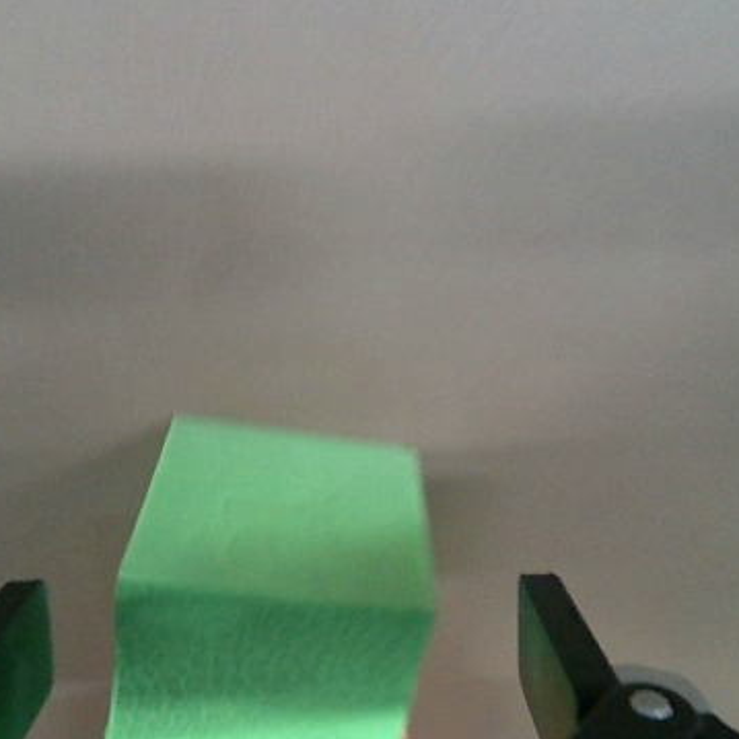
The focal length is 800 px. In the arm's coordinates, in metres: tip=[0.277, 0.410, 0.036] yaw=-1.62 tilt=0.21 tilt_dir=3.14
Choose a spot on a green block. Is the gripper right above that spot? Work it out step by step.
Green block: at (278, 591)
Going straight down, the gripper lands at: (288, 587)
Gap right in the image ≈ -0.001 m
Gap up in the image ≈ 0.016 m
Image right, in the arm's axes = (cos(yaw), sin(yaw)) = (cos(-1.62), sin(-1.62)) = (-0.049, -0.999)
Image up, in the arm's axes = (-sin(yaw), cos(yaw)) = (0.999, -0.049)
Move = gap right × image right + gap up × image up = -0.001 × (-0.049, -0.999) + 0.016 × (0.999, -0.049) = (0.016, 0.000) m
New position = tip + move = (0.277, 0.410) + (0.016, 0.000) = (0.293, 0.410) m
Length of the move = √(0.016² + 0.000²) = 0.016 m
Lined up (within 0.02 m)? 0.016 < 0.02, so yes
